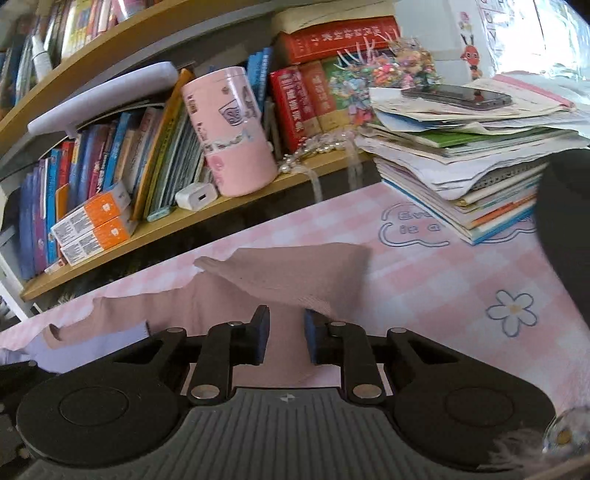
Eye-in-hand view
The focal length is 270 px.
What is the direct line distance between point [383, 153] and the pink canister at [228, 136]? Tell me briefly.
Estimated: 17.6 centimeters.
How much distance separates the camera from the wooden bookshelf at [184, 221]? Answer in a sentence.
The wooden bookshelf at [184, 221] sits about 35.9 centimeters away.
Tell me by how much the pink canister at [228, 136] is farther from the camera than the pink checked tablecloth at [423, 288]. Tell me briefly.
11.8 centimeters behind.
Would you say point [351, 328] or point [129, 144] is farther from the camera? Answer in a sentence.
I think point [129, 144].
Guess how far point [363, 215] is from the lens. Tell me briefly.
Roughly 29.6 centimeters.
Camera-to-white charger at [195, 195] range? Tell me briefly.
About 34.9 centimeters from the camera.
